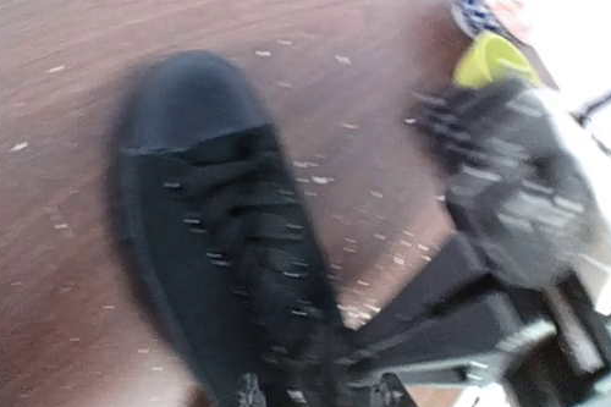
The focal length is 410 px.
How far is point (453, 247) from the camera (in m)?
0.136
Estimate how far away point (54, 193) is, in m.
0.169
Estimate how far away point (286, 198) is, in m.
0.179
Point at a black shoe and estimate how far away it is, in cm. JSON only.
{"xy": [229, 263], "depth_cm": 16.3}
